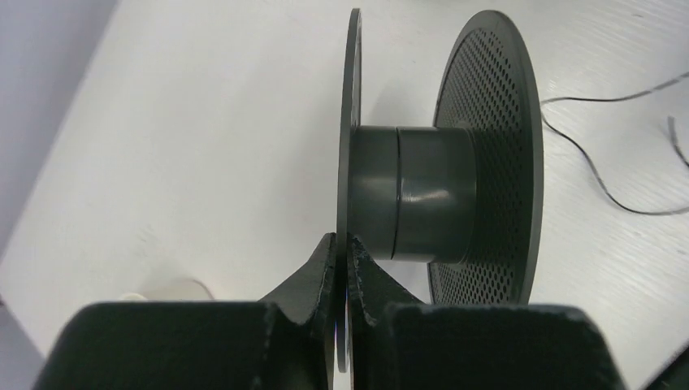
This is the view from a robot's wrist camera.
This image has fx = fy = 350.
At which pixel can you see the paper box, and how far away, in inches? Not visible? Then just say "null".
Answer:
null
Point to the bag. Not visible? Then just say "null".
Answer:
null
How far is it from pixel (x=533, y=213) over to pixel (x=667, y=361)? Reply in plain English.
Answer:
The estimated distance from pixel (x=667, y=361) to pixel (x=533, y=213) is 10.2 in.
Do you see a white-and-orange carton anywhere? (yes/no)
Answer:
No.
